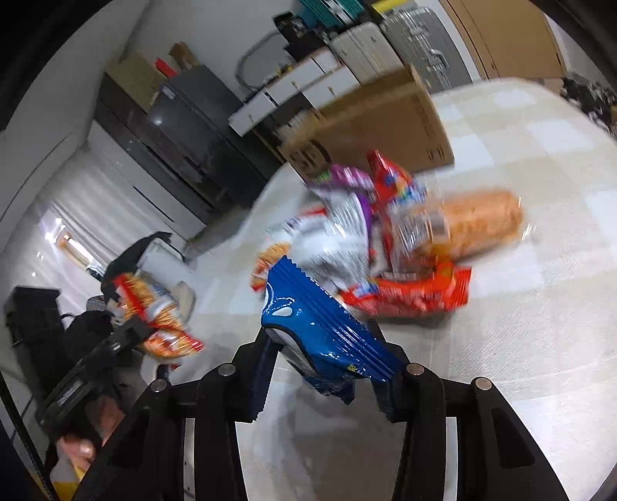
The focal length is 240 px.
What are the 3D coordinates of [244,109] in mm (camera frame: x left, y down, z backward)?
(615, -1302, -1567)

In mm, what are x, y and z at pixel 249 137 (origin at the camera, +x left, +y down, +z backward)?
(692, -1301, -2043)

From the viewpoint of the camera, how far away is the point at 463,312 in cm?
15.2

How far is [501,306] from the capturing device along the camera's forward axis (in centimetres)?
13.3

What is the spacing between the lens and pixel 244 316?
328mm

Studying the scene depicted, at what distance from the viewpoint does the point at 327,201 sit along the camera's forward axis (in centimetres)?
27.1

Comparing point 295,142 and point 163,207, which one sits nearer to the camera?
point 295,142

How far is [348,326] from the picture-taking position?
0.300ft

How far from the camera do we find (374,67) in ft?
3.580

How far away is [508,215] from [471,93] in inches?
16.68

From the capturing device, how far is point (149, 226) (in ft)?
9.941

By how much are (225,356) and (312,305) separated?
0.266 meters

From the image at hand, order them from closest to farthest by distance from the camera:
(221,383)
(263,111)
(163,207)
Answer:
1. (221,383)
2. (263,111)
3. (163,207)

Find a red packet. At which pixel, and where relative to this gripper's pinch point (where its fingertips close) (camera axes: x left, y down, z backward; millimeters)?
(409, 297), offset (-58, -17, -17)

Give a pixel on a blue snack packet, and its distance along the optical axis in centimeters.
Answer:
(320, 328), 9.2 centimeters

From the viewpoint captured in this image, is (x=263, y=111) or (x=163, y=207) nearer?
(x=263, y=111)

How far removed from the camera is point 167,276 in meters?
0.935

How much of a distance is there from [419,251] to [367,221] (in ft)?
0.220

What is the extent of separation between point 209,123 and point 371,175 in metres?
2.201
